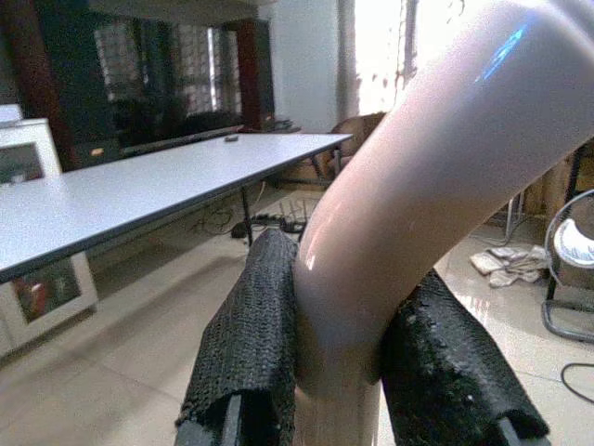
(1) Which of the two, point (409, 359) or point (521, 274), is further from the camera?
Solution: Point (521, 274) is deeper.
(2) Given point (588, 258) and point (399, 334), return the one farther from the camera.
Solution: It would be point (588, 258).
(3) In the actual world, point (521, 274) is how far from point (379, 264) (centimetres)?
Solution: That's roughly 173.3 cm.
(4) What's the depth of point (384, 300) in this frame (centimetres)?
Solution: Approximately 6.5 cm.
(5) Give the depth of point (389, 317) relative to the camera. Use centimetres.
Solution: Roughly 6.9 cm from the viewpoint.
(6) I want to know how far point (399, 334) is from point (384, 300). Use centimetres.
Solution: About 0.7 cm apart.
